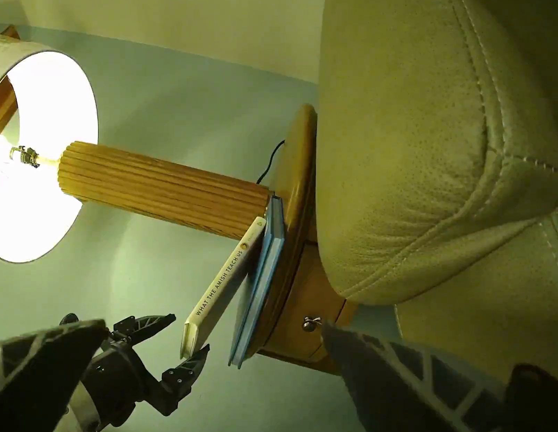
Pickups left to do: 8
How far does the camera sit from point [452, 284]?
18.4 cm
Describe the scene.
The view is turned on its side, showing a wooden side table with a drawer, a lamp with a ribbed column base, and two books. A large padded leather-like seat fills the right side. Dark gripper parts show along the bottom edge.
what is distance of the blue book at [264, 282] to the camera
40.5 cm
Between point [246, 410] and the blue book at [264, 282], what's the distance?
59.2 cm
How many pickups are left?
8 pickups
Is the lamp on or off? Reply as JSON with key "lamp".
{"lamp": "on"}
depth from camera for point [246, 410]
81.9 cm
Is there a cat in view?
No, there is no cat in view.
